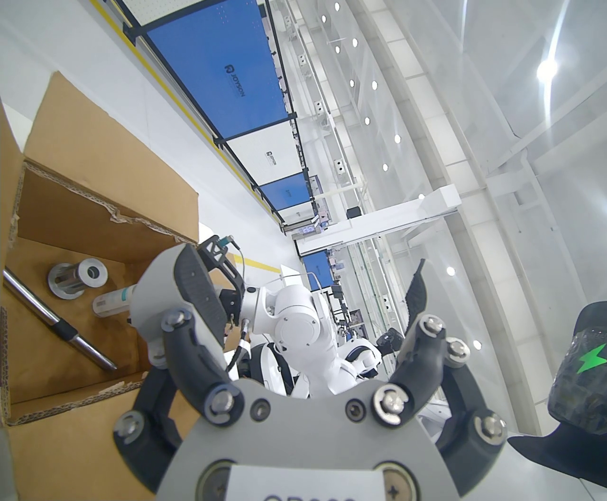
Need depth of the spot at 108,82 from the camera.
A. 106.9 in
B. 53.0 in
B.
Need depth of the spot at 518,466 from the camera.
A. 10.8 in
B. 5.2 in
A.
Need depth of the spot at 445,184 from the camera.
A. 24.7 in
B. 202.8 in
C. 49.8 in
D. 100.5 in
B.
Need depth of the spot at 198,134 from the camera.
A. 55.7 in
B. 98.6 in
B.
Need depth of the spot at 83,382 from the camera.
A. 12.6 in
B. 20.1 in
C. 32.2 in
A.
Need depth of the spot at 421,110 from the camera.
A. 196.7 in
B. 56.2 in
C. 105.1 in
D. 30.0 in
A.
